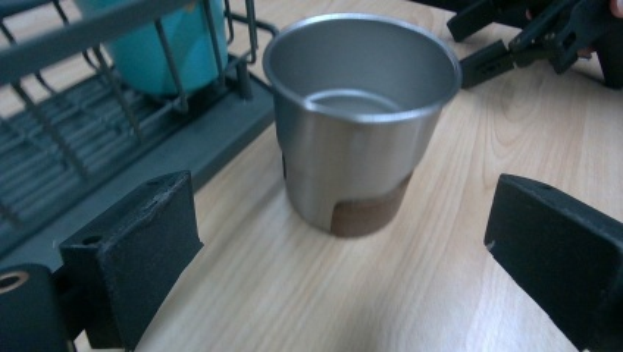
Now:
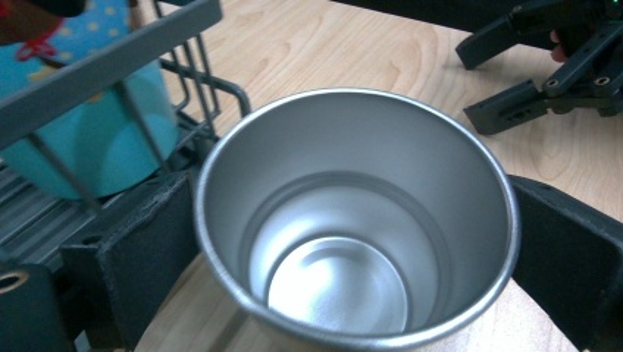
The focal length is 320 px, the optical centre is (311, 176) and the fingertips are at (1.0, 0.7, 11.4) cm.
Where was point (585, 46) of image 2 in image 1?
[543, 12]
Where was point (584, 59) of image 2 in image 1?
[540, 22]
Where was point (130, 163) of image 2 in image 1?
[200, 67]
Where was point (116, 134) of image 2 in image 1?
[196, 41]
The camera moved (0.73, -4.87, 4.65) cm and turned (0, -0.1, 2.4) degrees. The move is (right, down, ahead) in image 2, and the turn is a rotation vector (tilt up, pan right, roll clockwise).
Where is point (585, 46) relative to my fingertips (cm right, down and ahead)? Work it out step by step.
Match in image 1: (543, 12)
Lens distortion: small
Corrected for the turn = (543, 12) rotated by (0, 0.1, -2.4) degrees = (537, 2)
Disparity in x = 537 − 585 = -48 px
Pixels from centre = 537 − 311 = 226 px
Depth = (focal length × move right − pixels from centre × move ahead) / disparity = (320 × 0.73 − 226 × 4.65) / (-48) = (233.6 − 1050.9) / (-48) = -817.3 / (-48) = 17.0 cm
Right of the camera ≈ 14.7 cm
Down from the camera ≈ -7.0 cm
From the fingertips = (right, down, depth) − fingertips = (14.7, -7.0, 17.0) − (1.0, 0.7, 11.4) = (13.7, -7.7, 5.6) cm
Between the fingers? no
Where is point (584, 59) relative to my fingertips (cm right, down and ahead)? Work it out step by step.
Match in image 1: (540, 22)
Lens distortion: small
Corrected for the turn = (540, 22) rotated by (0, 0.1, -2.4) degrees = (534, 12)
Disparity in x = 534 − 584 = -50 px
Pixels from centre = 534 − 311 = 223 px
Depth = (focal length × move right − pixels from centre × move ahead) / disparity = (320 × 0.73 − 223 × 4.65) / (-50) = (233.6 − 1036.95) / (-50) = -803.35 / (-50) = 16.1 cm
Right of the camera ≈ 13.9 cm
Down from the camera ≈ -6.0 cm
From the fingertips = (right, down, depth) − fingertips = (13.9, -6.0, 16.1) − (1.0, 0.7, 11.4) = (12.9, -6.7, 4.7) cm
Between the fingers? no
